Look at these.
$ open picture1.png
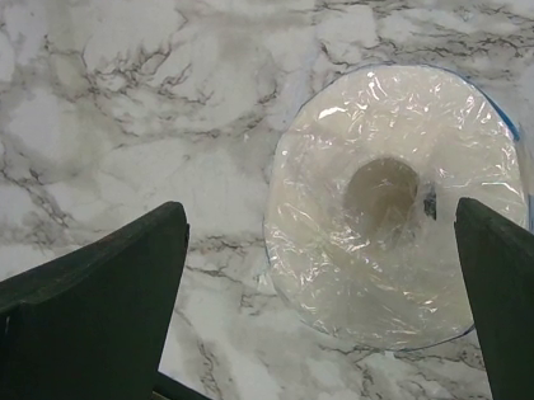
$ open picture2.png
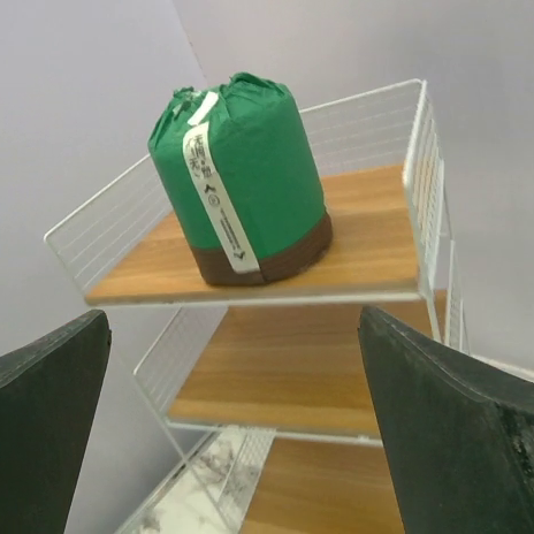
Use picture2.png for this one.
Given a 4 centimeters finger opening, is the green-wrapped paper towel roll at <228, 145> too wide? Yes.
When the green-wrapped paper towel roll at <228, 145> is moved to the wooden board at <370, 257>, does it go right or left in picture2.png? Right.
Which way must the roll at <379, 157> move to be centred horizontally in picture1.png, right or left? Left.
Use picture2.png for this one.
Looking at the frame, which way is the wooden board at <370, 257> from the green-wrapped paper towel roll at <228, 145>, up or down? Down.
